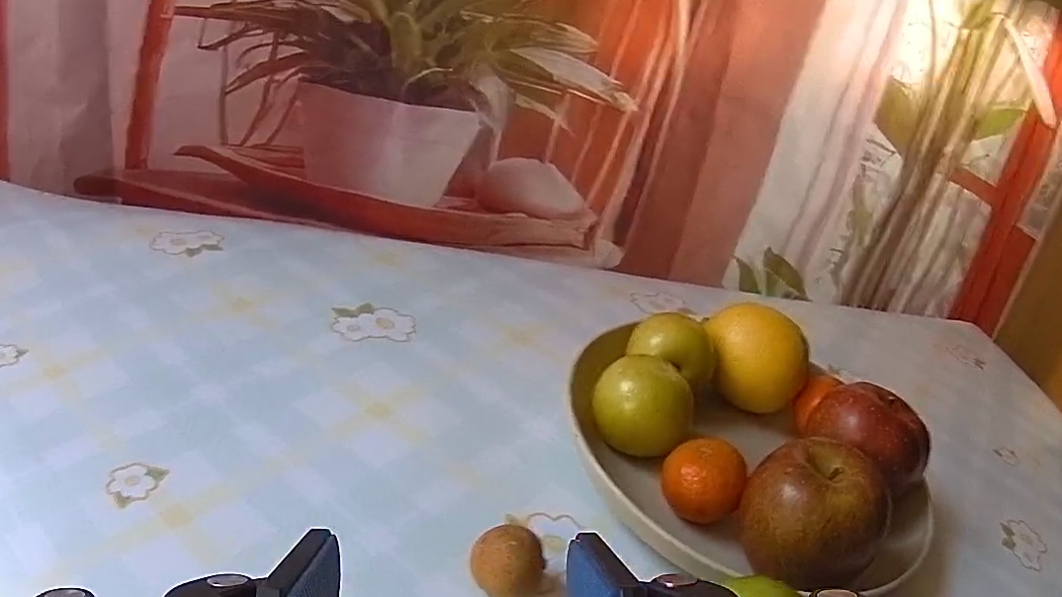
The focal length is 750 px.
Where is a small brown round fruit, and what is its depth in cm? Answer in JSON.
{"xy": [504, 557], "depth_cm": 24.6}
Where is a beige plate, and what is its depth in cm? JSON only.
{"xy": [900, 549], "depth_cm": 28.7}
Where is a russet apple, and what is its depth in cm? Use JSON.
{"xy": [818, 504], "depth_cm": 24.8}
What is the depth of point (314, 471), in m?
0.29
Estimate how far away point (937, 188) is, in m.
0.59
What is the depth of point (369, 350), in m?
0.37
